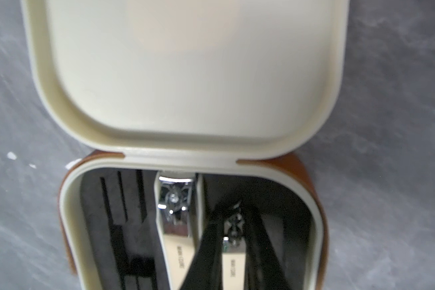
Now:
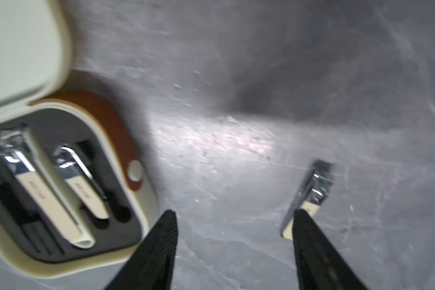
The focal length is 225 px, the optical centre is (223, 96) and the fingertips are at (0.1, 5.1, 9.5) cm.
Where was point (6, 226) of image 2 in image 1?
[102, 268]
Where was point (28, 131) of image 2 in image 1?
[200, 181]
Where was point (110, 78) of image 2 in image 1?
[325, 141]
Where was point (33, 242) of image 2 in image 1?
out of view
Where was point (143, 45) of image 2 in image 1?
[397, 117]
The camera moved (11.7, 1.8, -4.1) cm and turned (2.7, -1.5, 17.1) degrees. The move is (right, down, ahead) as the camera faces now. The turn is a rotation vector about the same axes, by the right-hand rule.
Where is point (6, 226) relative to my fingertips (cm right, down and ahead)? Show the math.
Same point in image 1: (102, 268)
Lens distortion: small
With the camera's turn undone = (102, 268) rotated by (-2.7, 1.5, -17.1) degrees = (163, 312)
Parallax in x = 163 - 6 = 157 px
Pixels from centre = 163 - 223 = -60 px
Depth = (focal length * move right - pixels from centre * move ahead) / parallax = (225 * 11.7 - (-60) * (-4.1)) / 157 = (2632.5 - 246) / 157 = 2386.5 / 157 = 15.2 cm
Right of the camera ≈ -14.7 cm
Down from the camera ≈ 8.2 cm
From the fingertips = (right, down, depth) - fingertips = (-14.7, 8.2, 15.2) - (0.1, 5.1, 9.5) = (-14.8, 3.1, 5.7) cm
Between the fingers? no
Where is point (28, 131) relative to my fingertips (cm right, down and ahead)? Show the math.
Same point in image 1: (200, 181)
Lens distortion: small
With the camera's turn undone = (200, 181) rotated by (-2.7, 1.5, -17.1) degrees = (234, 195)
Parallax in x = 234 - 28 = 206 px
Pixels from centre = 234 - 223 = 11 px
Depth = (focal length * move right - pixels from centre * move ahead) / parallax = (225 * 11.7 - 11 * (-4.1)) / 206 = (2632.5 - (-45.1)) / 206 = 2677.6 / 206 = 13.0 cm
Right of the camera = (x - centre x) * depth / focal length = (28 - 223) * 13.0 / 225 = -11.3 cm
Down from the camera = (y - centre y) * depth / focal length = (131 - 96) * 13.0 / 225 = 2.0 cm
From the fingertips = (right, down, depth) - fingertips = (-11.3, 2.0, 13.0) - (0.1, 5.1, 9.5) = (-11.4, -3.1, 3.5) cm
Between the fingers? no
